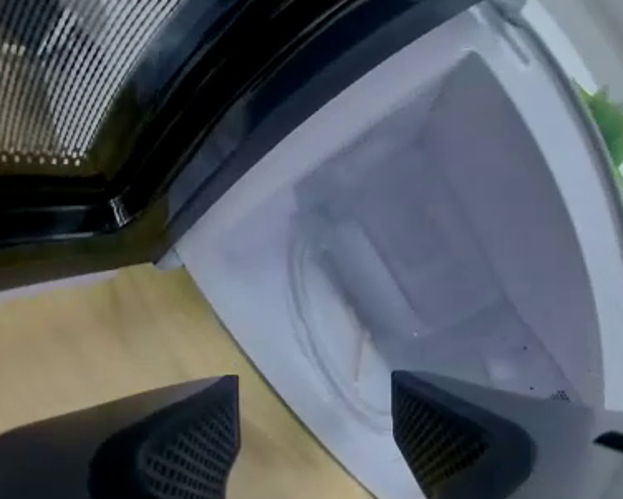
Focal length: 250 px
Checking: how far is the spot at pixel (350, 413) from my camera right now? Approximately 17.7 centimetres.
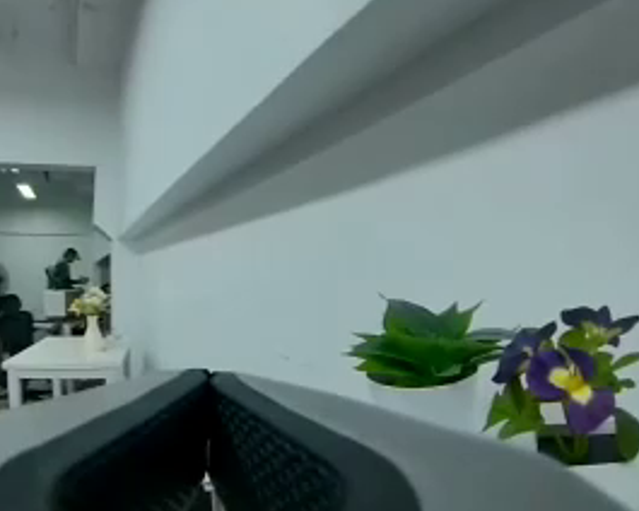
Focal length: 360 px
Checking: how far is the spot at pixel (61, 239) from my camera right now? Approximately 384.7 centimetres.
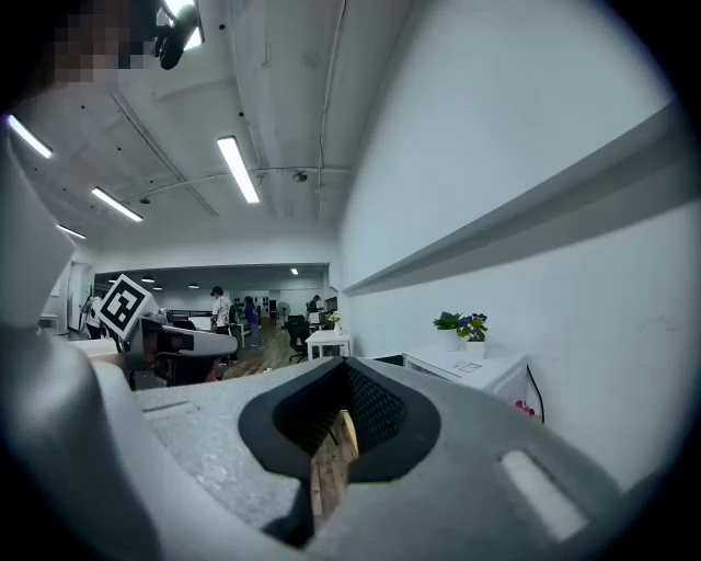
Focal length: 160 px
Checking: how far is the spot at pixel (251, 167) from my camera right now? Approximately 196.1 centimetres.
